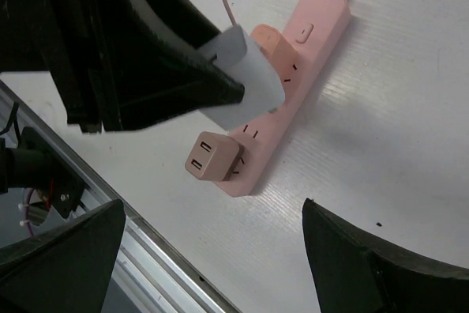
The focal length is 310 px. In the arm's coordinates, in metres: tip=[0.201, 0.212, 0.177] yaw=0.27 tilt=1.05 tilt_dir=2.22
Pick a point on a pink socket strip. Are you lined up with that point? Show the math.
Pink socket strip: pixel (319, 20)
Going straight down, the gripper lands at: (316, 198)
Error right in the image ≈ 0.013 m
Error up in the image ≈ 0.153 m
Image right, in the arm's axes = (cos(yaw), sin(yaw)) = (cos(0.27), sin(0.27)) = (0.964, 0.267)
Image up, in the arm's axes = (-sin(yaw), cos(yaw)) = (-0.267, 0.964)
Move = error right × image right + error up × image up = 0.013 × (0.964, 0.267) + 0.153 × (-0.267, 0.964) = (-0.028, 0.151) m
New position = tip + move = (0.201, 0.212) + (-0.028, 0.151) = (0.173, 0.363) m
Distance to move = √((-0.028)² + 0.151²) = 0.154 m
Lined up (within 0.02 m)? 0.154 ≥ 0.02, so no
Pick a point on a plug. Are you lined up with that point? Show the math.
Plug: pixel (215, 154)
Going straight down, the gripper lands at: (316, 198)
Error right in the image ≈ -0.065 m
Error up in the image ≈ 0.038 m
Image right, in the arm's axes = (cos(yaw), sin(yaw)) = (cos(0.27), sin(0.27)) = (0.964, 0.267)
Image up, in the arm's axes = (-sin(yaw), cos(yaw)) = (-0.267, 0.964)
Move = error right × image right + error up × image up = -0.065 × (0.964, 0.267) + 0.038 × (-0.267, 0.964) = (-0.073, 0.019) m
New position = tip + move = (0.201, 0.212) + (-0.073, 0.019) = (0.128, 0.231) m
Distance to move = √((-0.073)² + 0.019²) = 0.075 m
Lined up (within 0.02 m)? 0.075 ≥ 0.02, so no
